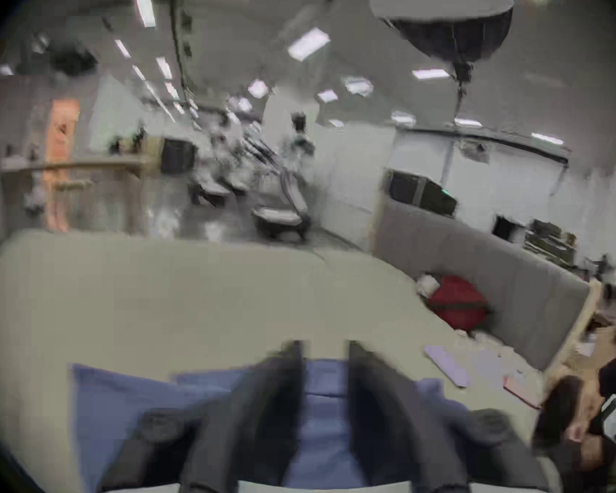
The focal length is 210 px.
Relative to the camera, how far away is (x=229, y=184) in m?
4.298

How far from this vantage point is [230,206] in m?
3.744

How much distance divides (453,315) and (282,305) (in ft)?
1.936

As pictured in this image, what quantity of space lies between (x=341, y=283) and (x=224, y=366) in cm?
54.1

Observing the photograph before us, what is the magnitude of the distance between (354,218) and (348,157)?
0.950 m

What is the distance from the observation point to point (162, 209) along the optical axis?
2738mm

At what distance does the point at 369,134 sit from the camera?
2.617 m

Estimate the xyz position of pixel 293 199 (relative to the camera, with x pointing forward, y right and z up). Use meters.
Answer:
(2.509, -0.183, 0.576)

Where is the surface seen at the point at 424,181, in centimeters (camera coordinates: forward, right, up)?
(350.7, 223.1, 128.1)

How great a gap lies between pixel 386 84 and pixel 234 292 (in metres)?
8.491

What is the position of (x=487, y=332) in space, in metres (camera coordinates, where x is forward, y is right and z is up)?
(0.557, 0.687, -0.332)

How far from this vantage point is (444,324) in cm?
59.9

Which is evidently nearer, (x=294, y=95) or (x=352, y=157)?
(x=352, y=157)

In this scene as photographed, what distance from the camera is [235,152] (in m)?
3.307

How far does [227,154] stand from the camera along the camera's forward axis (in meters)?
3.124

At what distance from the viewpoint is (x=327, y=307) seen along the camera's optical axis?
1.970ft

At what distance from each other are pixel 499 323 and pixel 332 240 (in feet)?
8.807

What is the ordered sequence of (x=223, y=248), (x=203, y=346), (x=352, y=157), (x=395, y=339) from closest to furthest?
(x=203, y=346)
(x=395, y=339)
(x=223, y=248)
(x=352, y=157)

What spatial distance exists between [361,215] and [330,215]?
2.028 ft

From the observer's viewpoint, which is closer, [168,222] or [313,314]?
[313,314]

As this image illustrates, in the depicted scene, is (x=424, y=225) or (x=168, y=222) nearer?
(x=424, y=225)

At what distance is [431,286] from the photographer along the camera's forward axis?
0.733 meters

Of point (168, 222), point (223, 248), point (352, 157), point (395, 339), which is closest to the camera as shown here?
point (395, 339)
